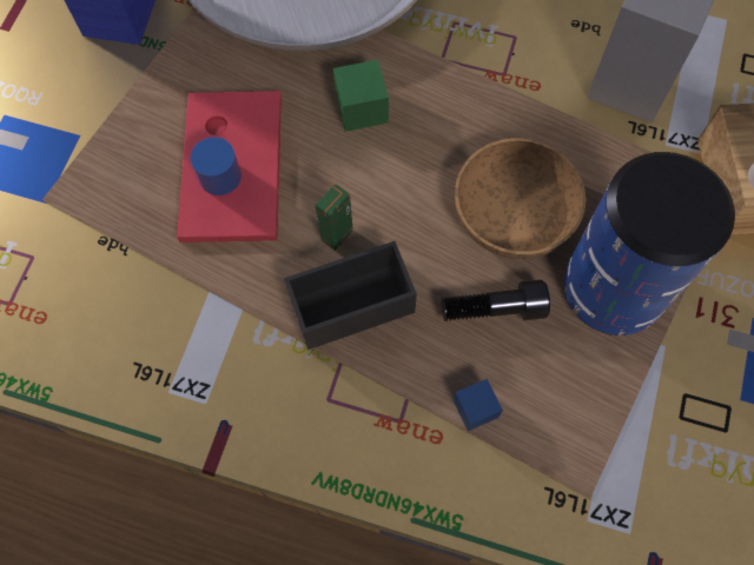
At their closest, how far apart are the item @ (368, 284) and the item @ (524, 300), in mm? 17
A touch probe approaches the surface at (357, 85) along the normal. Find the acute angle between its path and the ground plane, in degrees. 90
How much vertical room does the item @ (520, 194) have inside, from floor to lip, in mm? 19
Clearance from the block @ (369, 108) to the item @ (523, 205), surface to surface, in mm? 68
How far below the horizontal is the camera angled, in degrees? 68
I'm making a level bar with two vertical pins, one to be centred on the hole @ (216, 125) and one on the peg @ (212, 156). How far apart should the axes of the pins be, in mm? 41
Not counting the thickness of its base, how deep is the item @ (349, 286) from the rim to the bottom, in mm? 31
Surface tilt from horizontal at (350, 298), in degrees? 0
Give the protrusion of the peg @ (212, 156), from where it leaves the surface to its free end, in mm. 27
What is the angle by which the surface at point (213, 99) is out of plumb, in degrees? 90
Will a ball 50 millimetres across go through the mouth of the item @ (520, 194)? Yes.
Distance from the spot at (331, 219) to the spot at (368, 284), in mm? 55
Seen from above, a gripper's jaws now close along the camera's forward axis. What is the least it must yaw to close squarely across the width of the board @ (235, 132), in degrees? 89
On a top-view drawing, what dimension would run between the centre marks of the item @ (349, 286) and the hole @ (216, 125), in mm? 162
